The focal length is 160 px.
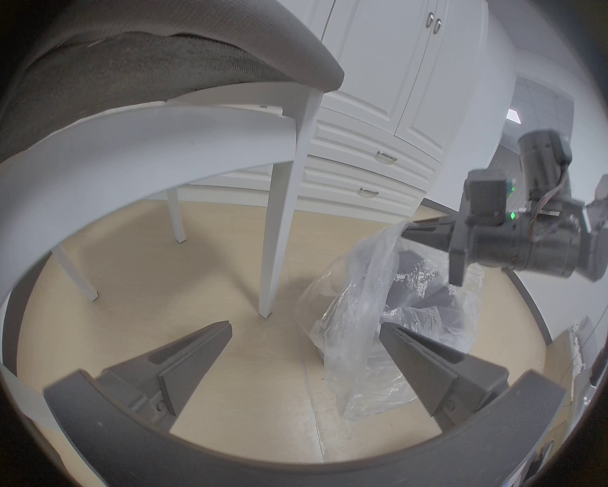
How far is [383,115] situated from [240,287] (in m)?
0.786

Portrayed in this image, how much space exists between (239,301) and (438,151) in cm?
106.7

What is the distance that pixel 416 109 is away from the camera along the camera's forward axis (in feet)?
1.568

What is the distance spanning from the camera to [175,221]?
40.9 cm

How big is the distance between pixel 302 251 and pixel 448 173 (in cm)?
187.3

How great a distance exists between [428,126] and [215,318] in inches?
41.90

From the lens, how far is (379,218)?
2.885 ft

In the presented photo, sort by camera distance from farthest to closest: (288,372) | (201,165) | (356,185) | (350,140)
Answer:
(356,185), (350,140), (288,372), (201,165)

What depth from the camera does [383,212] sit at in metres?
0.851

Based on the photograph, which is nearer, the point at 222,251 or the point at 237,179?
the point at 222,251

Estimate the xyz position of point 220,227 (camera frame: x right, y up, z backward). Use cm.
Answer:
(-30.1, 6.2, -55.8)

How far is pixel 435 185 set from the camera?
1.384 meters

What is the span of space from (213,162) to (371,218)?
2.971ft

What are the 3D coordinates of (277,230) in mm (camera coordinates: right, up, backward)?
(-32, 17, -201)

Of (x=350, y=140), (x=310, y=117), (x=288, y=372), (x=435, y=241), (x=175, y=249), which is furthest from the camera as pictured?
(x=350, y=140)

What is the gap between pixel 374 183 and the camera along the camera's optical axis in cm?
71.1

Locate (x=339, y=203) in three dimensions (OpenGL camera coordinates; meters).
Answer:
(0.175, 0.199, -0.780)

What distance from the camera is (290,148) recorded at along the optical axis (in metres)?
0.133

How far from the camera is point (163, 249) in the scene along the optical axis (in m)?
0.418

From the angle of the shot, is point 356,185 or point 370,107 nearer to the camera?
point 370,107

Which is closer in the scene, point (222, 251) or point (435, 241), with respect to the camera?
point (435, 241)

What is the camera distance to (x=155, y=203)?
22.23 inches

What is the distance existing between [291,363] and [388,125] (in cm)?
85.0
